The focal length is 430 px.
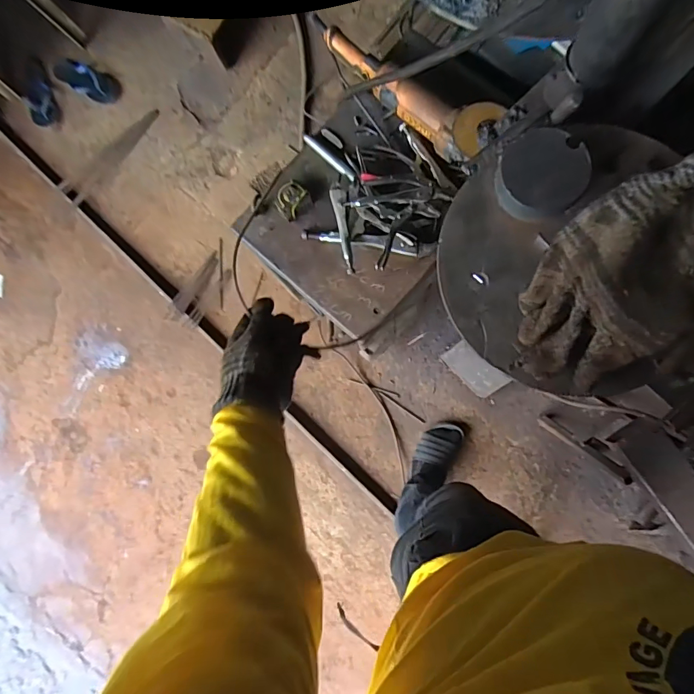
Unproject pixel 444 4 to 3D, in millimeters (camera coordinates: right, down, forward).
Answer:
(105, -369, 467)

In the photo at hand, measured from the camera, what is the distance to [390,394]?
4.096ft

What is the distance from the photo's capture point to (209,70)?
1333 millimetres

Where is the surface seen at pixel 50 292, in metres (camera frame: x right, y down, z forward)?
(-0.976, -0.179, 1.427)

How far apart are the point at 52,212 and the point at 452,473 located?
1.490 meters

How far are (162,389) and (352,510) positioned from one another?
684 millimetres

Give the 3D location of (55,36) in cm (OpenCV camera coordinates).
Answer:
(-89.5, -95.1, 133.1)

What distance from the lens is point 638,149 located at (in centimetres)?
38.4

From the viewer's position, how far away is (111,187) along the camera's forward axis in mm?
1362

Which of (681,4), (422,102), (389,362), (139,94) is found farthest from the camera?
(139,94)

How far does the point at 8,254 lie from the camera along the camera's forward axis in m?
1.390

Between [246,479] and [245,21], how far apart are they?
4.689ft

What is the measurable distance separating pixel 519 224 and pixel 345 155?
1.486ft

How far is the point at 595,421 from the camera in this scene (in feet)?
3.600

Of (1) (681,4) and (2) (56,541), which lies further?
(2) (56,541)

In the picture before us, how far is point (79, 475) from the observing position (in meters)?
1.456

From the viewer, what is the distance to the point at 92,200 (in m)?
1.351

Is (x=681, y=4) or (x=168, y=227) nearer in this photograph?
(x=681, y=4)

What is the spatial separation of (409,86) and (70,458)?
4.894ft

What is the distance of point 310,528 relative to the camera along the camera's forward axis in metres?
1.278

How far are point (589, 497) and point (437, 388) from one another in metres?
0.499

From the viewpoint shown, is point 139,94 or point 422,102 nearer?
point 422,102

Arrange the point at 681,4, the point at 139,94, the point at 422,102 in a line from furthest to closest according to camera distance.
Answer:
the point at 139,94 > the point at 422,102 > the point at 681,4
